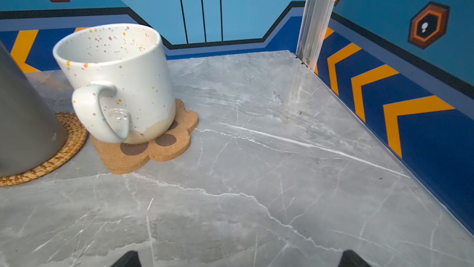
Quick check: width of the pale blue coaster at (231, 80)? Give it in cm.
Can't see any pale blue coaster.
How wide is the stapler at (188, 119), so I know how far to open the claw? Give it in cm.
Not in the image.
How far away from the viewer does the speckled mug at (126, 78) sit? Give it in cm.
16.8
